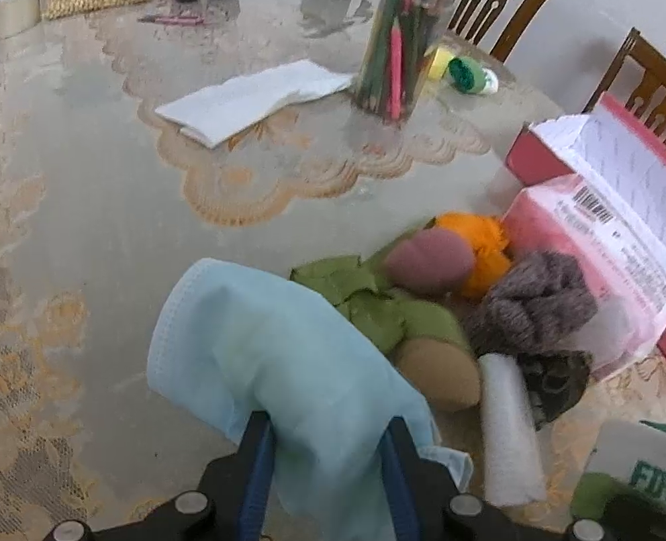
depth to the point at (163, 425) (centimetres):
17.0
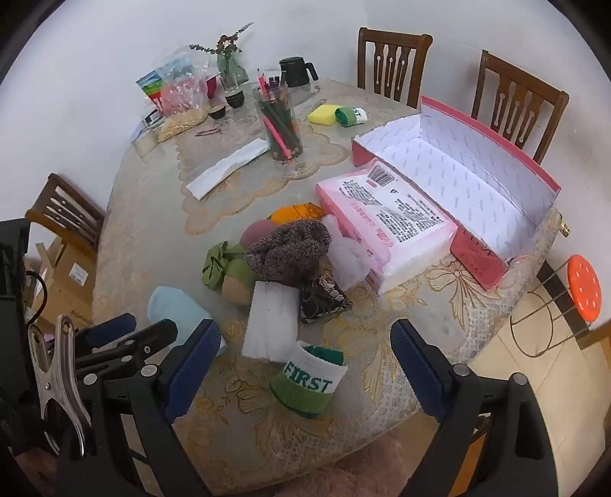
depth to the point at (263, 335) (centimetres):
20.0
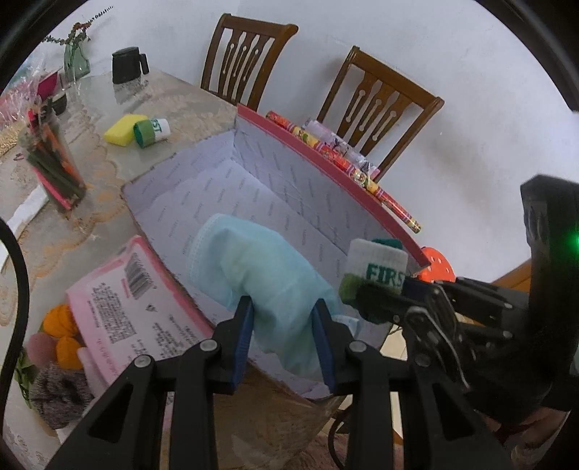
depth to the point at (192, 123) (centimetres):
33.1
